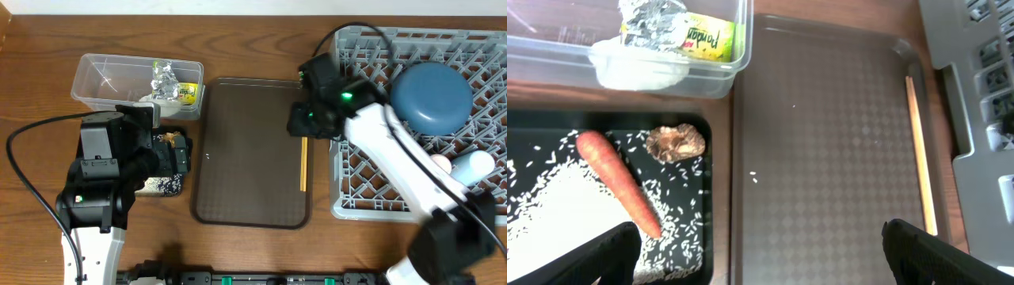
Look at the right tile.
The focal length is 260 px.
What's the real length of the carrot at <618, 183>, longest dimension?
13.1 cm
